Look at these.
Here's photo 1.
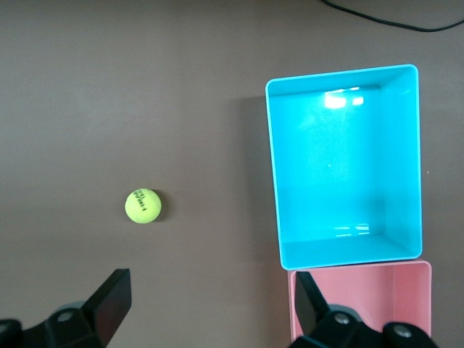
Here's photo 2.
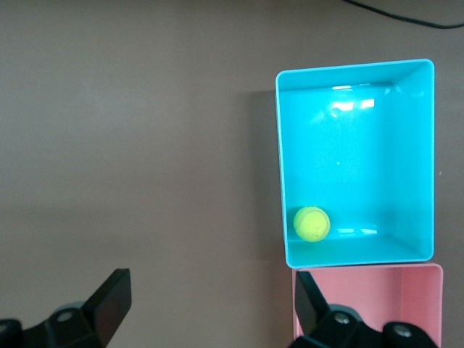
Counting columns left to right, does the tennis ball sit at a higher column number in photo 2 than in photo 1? yes
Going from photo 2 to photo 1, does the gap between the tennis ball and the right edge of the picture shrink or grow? grow
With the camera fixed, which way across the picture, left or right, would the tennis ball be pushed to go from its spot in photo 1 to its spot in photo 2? right
